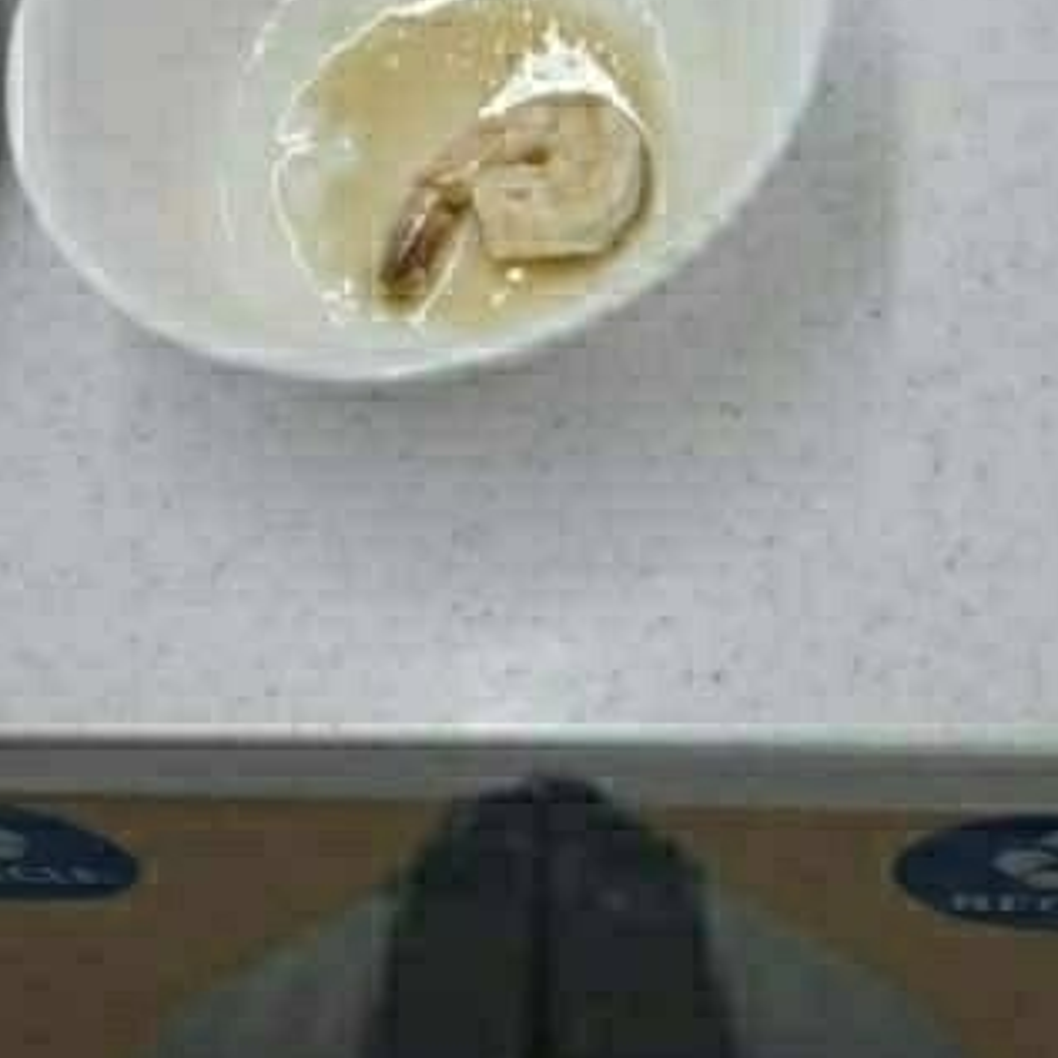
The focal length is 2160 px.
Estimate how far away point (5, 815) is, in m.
0.509
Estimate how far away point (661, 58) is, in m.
0.409
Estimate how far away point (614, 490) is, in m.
0.393
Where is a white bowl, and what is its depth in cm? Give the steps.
Location: (142, 98)
Edge pixels: (21, 179), (765, 179)
Size in the image = 765 - 21 = 744 px
Real size: about 13.2 cm
Distance = focal length * real size / size in the image = 2160 * 13.2 / 744 = 38.3 cm
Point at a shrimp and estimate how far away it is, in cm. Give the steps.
Location: (550, 172)
Edge pixels: (402, 216), (647, 158)
Size in the image = sqrt((647 - 402)^2 + (216 - 158)^2) = 252 px
Real size: about 4.8 cm
Distance = focal length * real size / size in the image = 2160 * 4.8 / 252 = 41.1 cm
